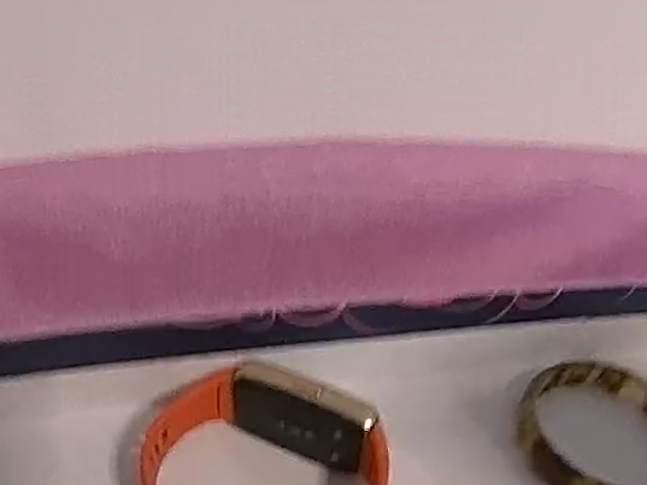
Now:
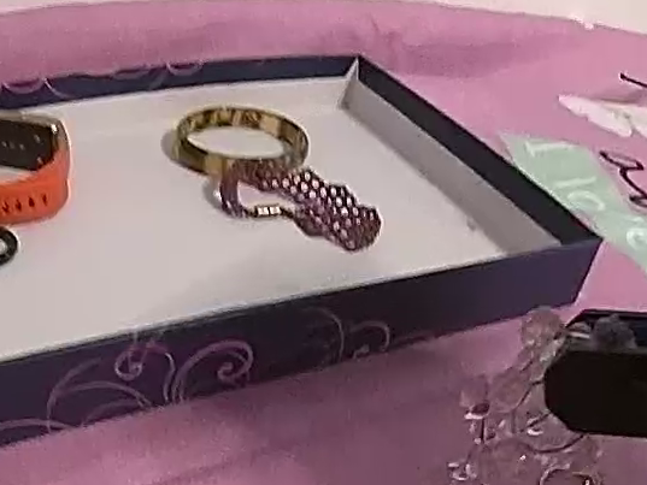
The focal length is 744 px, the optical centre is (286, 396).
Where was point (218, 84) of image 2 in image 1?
[571, 320]
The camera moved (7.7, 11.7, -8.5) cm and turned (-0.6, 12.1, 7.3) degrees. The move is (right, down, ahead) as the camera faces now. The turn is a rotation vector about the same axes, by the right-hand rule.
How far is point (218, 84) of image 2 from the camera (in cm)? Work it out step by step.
Match in image 1: (571, 320)
Lens distortion: too large to triangulate
Depth ~ 35.0 cm
